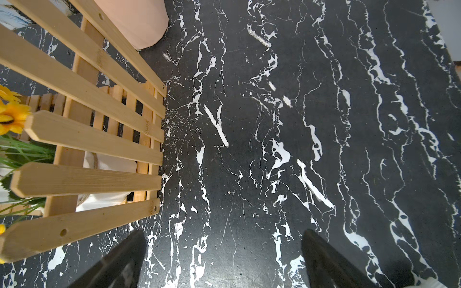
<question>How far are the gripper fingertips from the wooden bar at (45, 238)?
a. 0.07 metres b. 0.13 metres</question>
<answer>b.</answer>
